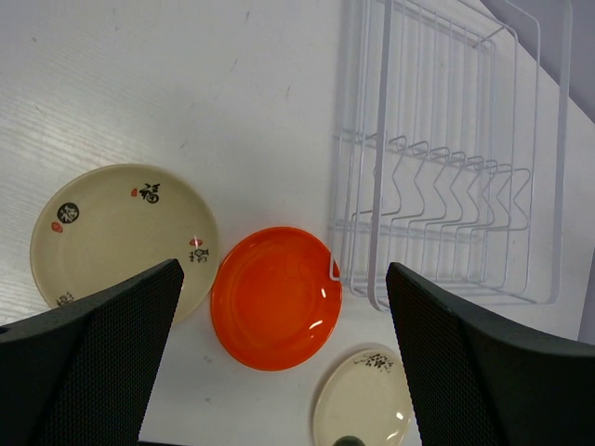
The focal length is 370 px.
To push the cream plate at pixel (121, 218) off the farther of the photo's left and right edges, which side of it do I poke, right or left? left
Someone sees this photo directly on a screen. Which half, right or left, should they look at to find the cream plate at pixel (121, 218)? left
